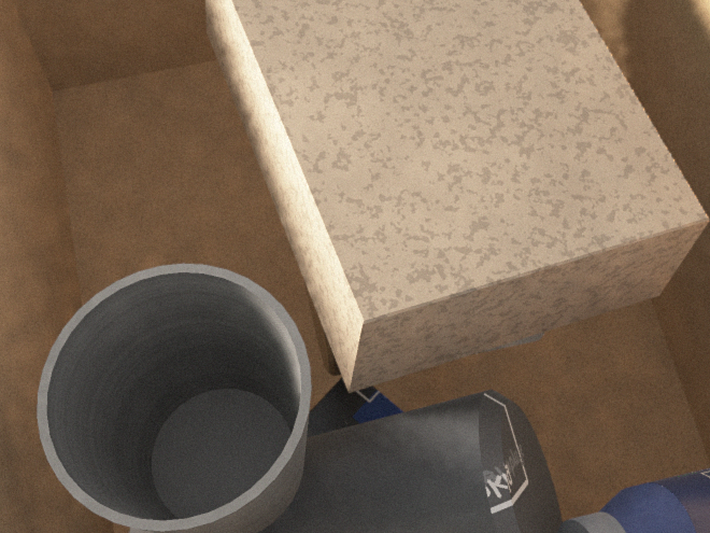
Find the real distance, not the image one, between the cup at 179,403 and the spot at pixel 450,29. 0.173 metres
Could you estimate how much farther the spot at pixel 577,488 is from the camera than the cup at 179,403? 0.140 metres
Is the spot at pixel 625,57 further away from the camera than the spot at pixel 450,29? yes
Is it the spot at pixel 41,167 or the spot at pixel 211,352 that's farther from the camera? the spot at pixel 41,167
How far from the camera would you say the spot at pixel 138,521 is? 0.330 metres
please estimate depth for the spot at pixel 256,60 0.425 metres
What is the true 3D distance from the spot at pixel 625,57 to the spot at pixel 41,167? 0.291 metres
